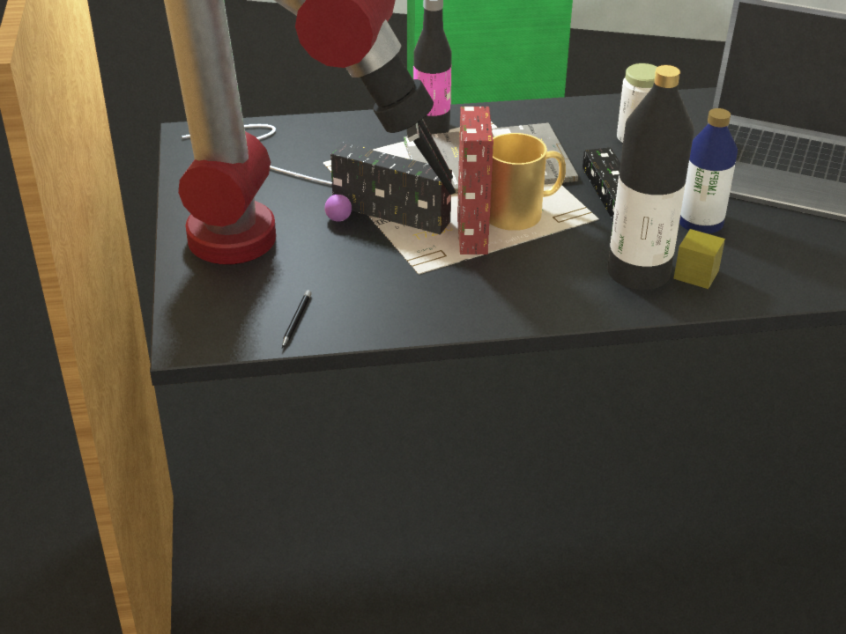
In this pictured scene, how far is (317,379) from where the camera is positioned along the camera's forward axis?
9.543 ft

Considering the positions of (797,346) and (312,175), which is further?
(797,346)

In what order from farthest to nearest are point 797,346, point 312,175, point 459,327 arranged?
point 797,346, point 312,175, point 459,327

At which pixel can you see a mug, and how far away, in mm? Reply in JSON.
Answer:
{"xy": [520, 180], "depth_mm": 1760}

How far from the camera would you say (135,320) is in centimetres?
219.6

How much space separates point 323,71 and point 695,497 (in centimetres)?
211.5

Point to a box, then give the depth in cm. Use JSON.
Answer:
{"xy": [390, 187], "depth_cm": 179.1}

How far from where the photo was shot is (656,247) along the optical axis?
1664 millimetres

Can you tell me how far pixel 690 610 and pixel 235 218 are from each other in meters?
1.254

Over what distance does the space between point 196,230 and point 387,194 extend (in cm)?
28.0

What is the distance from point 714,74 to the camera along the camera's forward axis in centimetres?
411.3

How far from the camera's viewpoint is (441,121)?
200.6 cm

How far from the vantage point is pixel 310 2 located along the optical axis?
1460 millimetres

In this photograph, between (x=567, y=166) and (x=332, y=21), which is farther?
(x=567, y=166)

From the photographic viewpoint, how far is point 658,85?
1548mm

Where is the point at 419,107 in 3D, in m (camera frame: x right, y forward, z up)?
(-0.005, 1.553, 0.263)

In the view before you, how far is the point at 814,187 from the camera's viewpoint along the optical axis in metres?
1.890

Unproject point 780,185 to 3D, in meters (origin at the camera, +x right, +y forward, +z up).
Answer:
(0.547, 1.895, 0.202)

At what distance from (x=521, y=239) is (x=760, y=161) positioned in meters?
0.438
